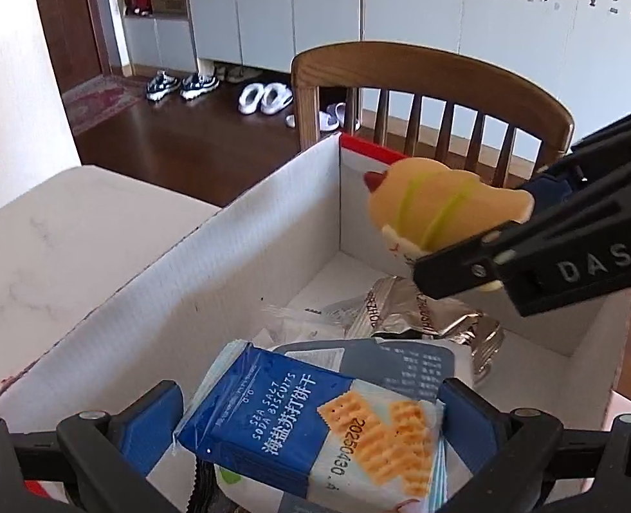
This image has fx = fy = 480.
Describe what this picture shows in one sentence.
Black gripper jaws hold a blue-and-white snack packet and a tan toy over an open white box of packaged items, with a wooden chair and shoes on the floor behind.
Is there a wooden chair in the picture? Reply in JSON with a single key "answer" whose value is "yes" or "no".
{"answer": "yes"}
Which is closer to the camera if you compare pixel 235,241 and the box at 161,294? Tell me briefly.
Should be the box at 161,294.
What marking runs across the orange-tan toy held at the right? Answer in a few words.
Yellow-green stripes
